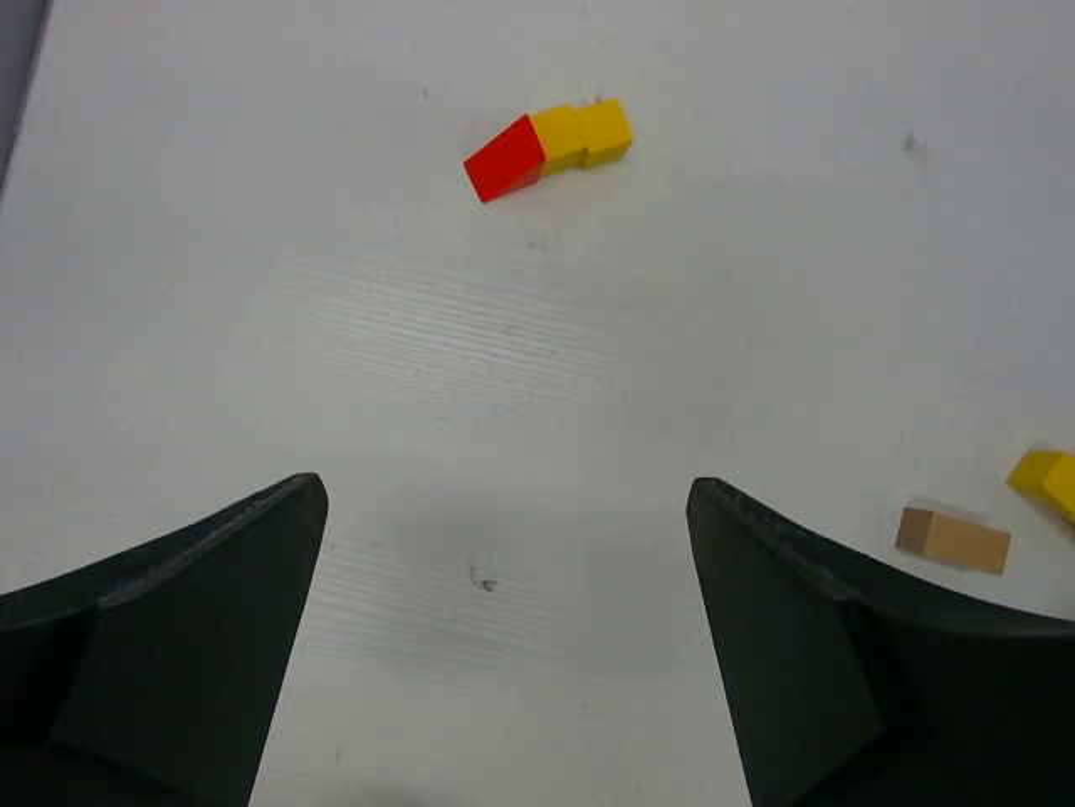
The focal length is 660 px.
At a 0.04 metres opening, is the tan block @ 938,537 too wide for the gripper fingers?
No.

Tell me which way the tan block @ 938,537 should move sideways to be centred in the frame.
left

What 3D move in camera directions (left/right, up/down, forward/back) takes the tan block @ 938,537 to the position of the yellow cube @ 1043,474? Give it in metres. Use signs: + is right and down and forward.
(+0.067, -0.033, +0.010)

Which direction on screen, down or up, brings the yellow cube @ 1043,474 to the yellow block @ 558,130?
up

Which direction, right or left, would a robot push the yellow cube @ 1043,474 to get it to the yellow block @ 558,130?
left

